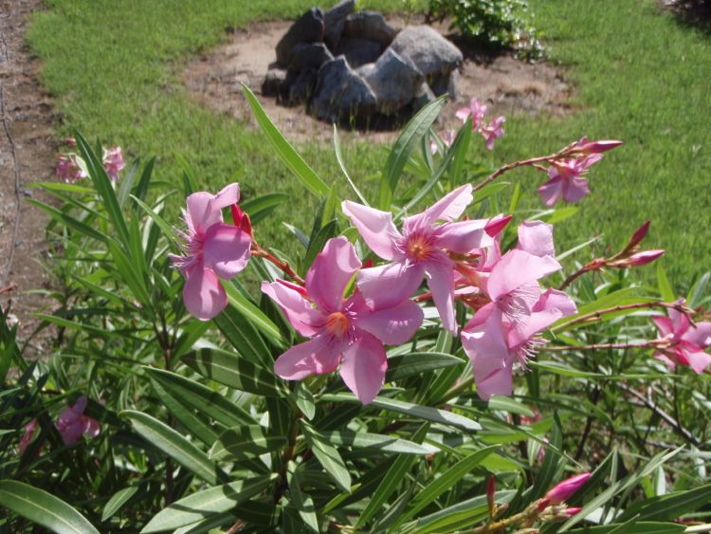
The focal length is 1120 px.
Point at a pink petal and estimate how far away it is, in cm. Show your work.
Pixel: (488, 353)
Opposite edges: (481, 308), (496, 394)
Size in the image = √((496 - 481)² + (394 - 308)²) = 87 px
Real size ≈ 3.0 cm
Depth = focal length · real size / size in the image = 1120 · 3.0 / 87 = 38.6 cm
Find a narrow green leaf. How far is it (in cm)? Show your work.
Pixel: (410, 410)
Opposite edges: (322, 395), (480, 425)
Size in the image = √((480 - 322)² + (425 - 395)²) = 161 px
Real size ≈ 6.4 cm
Depth = focal length · real size / size in the image = 1120 · 6.4 / 161 = 44.5 cm
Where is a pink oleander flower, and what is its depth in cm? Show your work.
Pixel: (341, 322)
Opposite edges: (307, 273), (383, 381)
Size in the image = √((383 - 307)² + (381 - 273)²) = 132 px
Real size ≈ 4.6 cm
Depth = focal length · real size / size in the image = 1120 · 4.6 / 132 = 39.0 cm
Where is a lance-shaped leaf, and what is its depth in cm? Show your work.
Pixel: (174, 446)
Opposite edges: (124, 411), (225, 479)
Size in the image = √((225 - 124)² + (479 - 411)²) = 122 px
Real size ≈ 4.8 cm
Depth = focal length · real size / size in the image = 1120 · 4.8 / 122 = 44.1 cm
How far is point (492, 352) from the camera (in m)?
0.389
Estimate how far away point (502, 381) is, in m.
0.397
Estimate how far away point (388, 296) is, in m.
0.384
